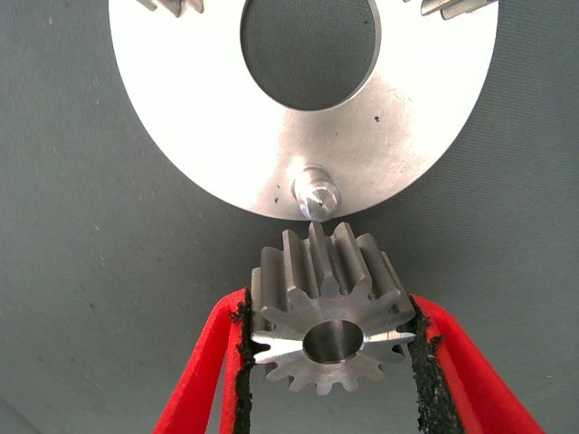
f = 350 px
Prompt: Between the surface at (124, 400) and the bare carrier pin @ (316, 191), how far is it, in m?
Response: 0.146 m.

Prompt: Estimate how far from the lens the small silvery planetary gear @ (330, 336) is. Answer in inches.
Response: 3.6 in.

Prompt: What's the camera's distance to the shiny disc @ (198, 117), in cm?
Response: 12.8 cm.

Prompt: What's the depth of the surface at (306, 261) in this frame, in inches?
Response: 3.5 in.

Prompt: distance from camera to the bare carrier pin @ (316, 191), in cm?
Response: 12.0 cm.

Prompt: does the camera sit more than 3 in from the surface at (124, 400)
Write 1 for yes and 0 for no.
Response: 1

